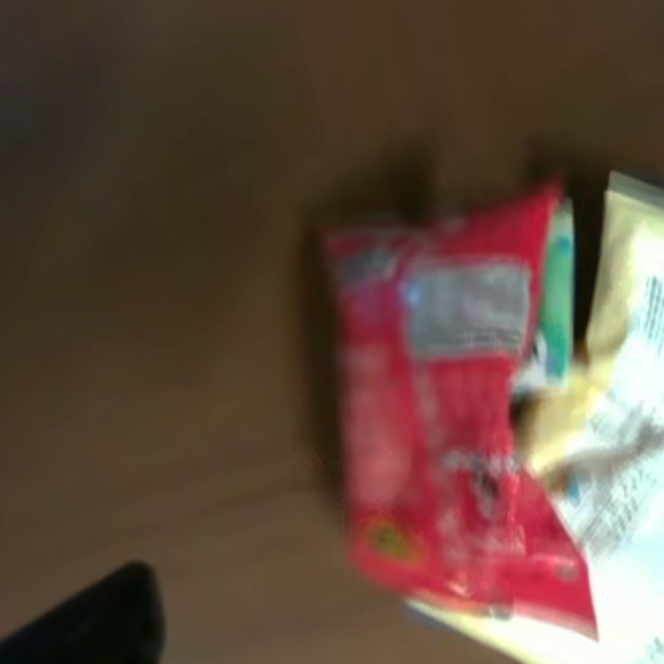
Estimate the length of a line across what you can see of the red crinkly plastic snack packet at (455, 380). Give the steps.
Actual span ≈ 14.1 cm
Endpoints: (442, 220), (474, 609)
Span in pixels = √((474 - 442)² + (609 - 220)²) = 390 px
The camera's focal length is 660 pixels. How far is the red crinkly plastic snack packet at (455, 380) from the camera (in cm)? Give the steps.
Depth = focal length · actual span / span in pixels = 660 · 14.1 / 390 = 23.9 cm
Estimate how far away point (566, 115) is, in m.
0.296
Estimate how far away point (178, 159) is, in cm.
33.1
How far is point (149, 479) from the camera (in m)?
0.335
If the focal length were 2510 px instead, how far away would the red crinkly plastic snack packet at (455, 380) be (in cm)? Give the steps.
Depth = focal length · actual span / span in pixels = 2510 · 14.1 / 390 = 90.7 cm
